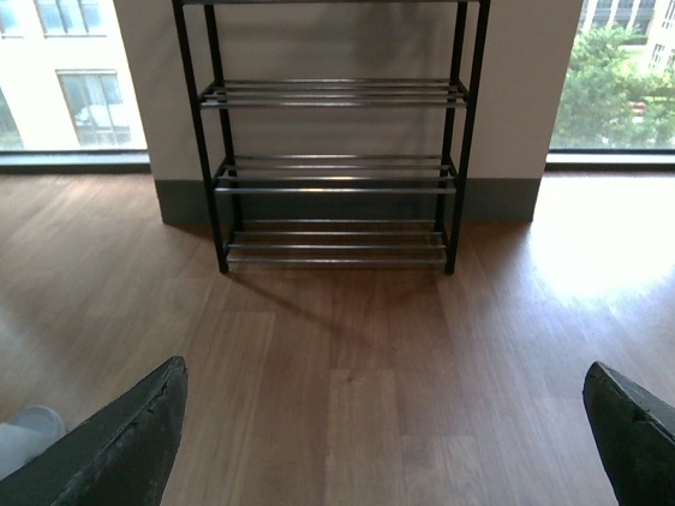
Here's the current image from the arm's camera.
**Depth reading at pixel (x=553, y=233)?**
Around 1.20 m.

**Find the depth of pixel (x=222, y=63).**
Close to 1.02 m.

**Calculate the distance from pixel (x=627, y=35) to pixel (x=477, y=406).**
Straight line: 1.19 m.

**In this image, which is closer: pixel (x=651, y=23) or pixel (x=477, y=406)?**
Going with pixel (x=477, y=406).

